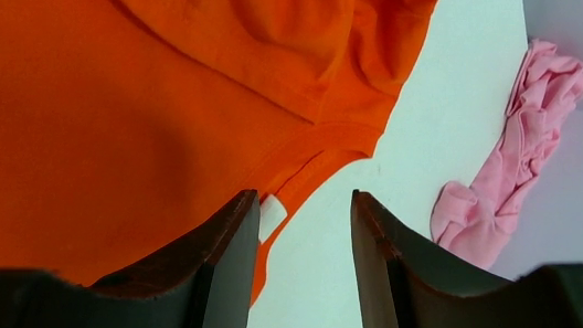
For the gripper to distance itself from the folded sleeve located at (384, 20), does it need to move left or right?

left

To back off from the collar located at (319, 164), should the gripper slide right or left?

left

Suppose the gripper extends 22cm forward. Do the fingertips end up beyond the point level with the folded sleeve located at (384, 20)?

Yes

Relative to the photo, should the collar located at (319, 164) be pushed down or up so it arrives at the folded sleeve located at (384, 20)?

up

